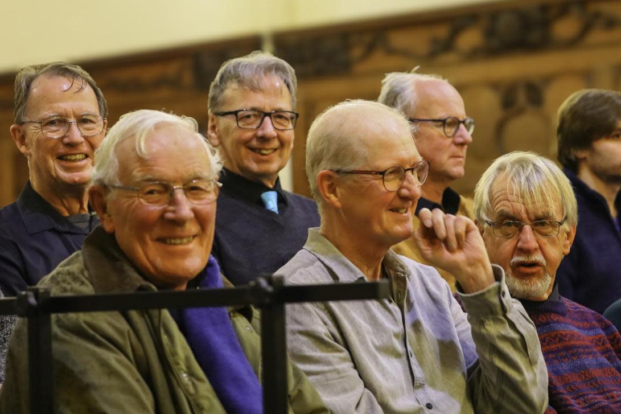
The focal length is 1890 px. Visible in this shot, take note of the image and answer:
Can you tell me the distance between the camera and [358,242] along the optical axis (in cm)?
423

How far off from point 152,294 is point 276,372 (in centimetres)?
22

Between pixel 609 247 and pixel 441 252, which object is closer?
pixel 441 252

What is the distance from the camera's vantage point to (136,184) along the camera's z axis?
137 inches

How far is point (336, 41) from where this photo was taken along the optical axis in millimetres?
11387

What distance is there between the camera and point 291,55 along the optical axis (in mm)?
11699

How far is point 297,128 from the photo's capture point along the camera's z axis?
11.7m

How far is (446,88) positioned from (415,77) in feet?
0.43

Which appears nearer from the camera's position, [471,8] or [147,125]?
[147,125]

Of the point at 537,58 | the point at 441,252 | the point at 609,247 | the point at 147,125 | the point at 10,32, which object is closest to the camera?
the point at 147,125

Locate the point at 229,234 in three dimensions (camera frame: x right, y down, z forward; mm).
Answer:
(-232, 78, 5383)

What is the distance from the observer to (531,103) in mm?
10315

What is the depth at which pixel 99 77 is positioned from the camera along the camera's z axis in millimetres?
12762

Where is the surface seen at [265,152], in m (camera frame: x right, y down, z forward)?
(-0.14, -0.17, 5.71)

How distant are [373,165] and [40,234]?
1.07 meters

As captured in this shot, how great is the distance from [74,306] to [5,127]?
34.4ft

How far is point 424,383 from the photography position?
4069 millimetres

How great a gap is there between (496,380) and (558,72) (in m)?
6.22

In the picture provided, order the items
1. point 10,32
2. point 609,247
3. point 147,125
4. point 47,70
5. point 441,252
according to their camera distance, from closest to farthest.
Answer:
point 147,125
point 441,252
point 47,70
point 609,247
point 10,32

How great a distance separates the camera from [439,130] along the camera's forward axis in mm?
6130

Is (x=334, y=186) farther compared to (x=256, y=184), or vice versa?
(x=256, y=184)

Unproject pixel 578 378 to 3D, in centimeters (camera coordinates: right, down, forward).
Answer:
(63, 40, 444)

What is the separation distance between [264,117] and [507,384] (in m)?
1.92
